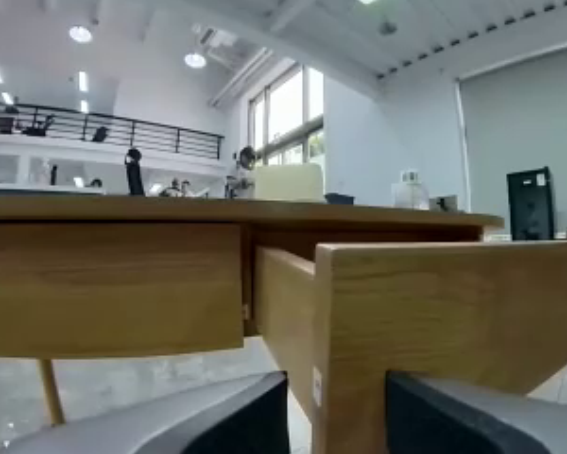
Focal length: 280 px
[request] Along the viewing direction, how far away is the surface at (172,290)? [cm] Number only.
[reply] 25.3
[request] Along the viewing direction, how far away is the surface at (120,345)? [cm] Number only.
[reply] 23.3
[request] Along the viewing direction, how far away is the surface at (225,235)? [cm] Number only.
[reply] 26.8
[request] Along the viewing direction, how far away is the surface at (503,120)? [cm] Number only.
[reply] 265.8
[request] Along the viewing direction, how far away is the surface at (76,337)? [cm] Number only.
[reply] 22.8
